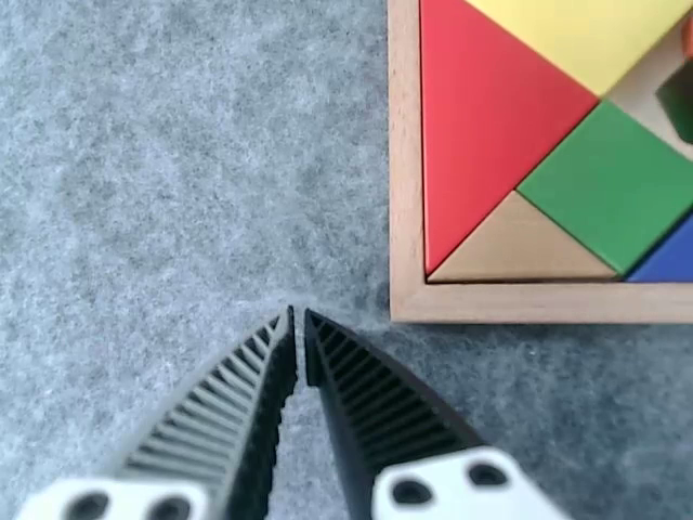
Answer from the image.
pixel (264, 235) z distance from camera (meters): 0.157
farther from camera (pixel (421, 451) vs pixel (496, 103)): pixel (496, 103)
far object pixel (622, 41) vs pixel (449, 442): pixel (622, 41)
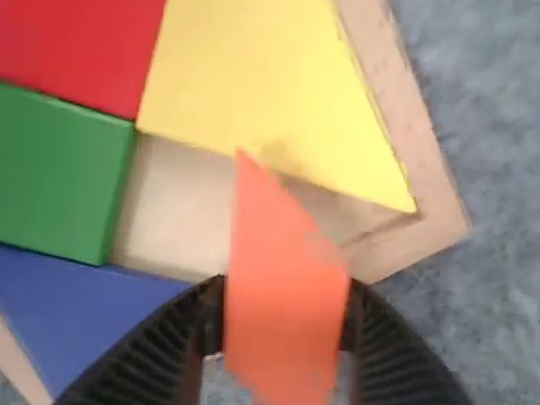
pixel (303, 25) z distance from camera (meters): 0.102
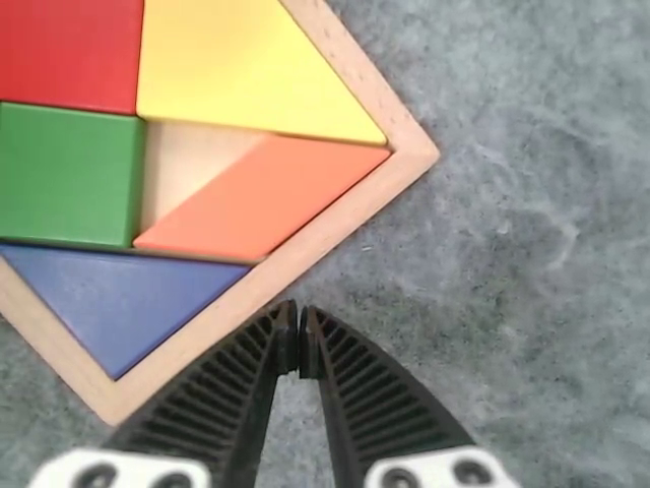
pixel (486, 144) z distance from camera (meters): 0.141
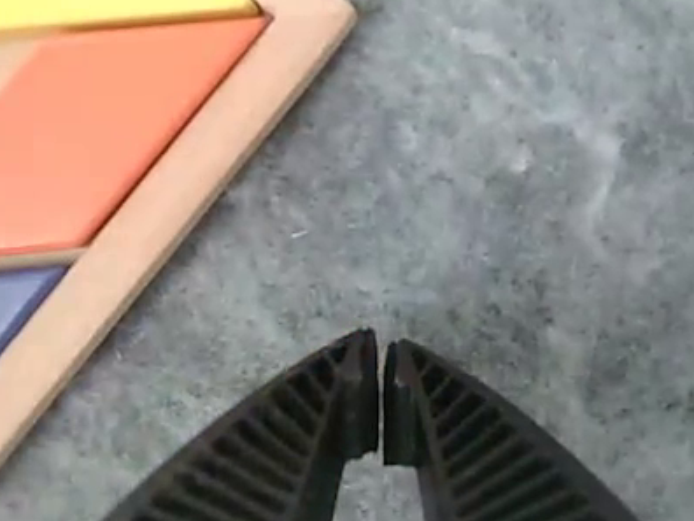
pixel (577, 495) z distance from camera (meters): 0.090
